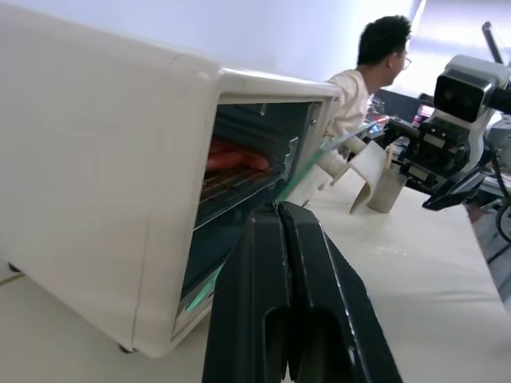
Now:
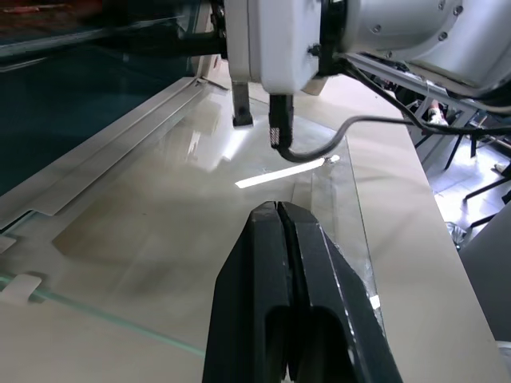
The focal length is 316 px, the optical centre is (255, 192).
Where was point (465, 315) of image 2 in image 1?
out of view
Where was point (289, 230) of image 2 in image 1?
on the gripper
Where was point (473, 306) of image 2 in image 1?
out of view
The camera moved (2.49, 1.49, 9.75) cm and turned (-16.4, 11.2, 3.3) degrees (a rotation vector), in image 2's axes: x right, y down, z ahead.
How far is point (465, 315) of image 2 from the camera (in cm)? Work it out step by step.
Match in image 1: out of view, so can't triangulate
Depth ≈ 21.0 cm
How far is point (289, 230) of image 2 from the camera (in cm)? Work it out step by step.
Match in image 1: it moves with the camera, so can't triangulate
Depth ≈ 7.6 cm
